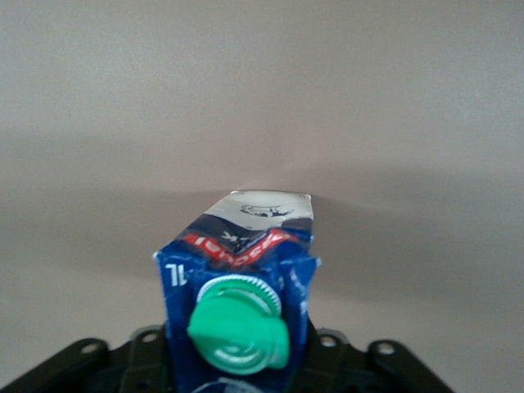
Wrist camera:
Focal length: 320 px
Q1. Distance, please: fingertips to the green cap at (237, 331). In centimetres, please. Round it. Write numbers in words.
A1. six centimetres

